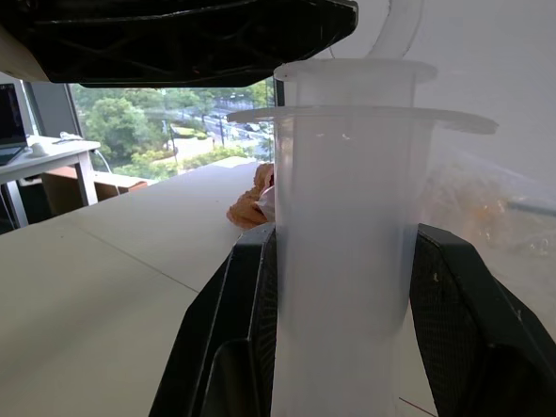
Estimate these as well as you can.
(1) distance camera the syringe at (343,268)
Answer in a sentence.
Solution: The camera sees the syringe at (343,268) at a depth of 8.6 cm.
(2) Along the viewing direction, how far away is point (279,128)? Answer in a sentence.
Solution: Measured from the camera, point (279,128) is 8.6 cm away.
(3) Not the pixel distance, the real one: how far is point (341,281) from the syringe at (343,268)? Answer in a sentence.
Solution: The syringe at (343,268) lies at a distance from point (341,281) of about 0.3 cm.
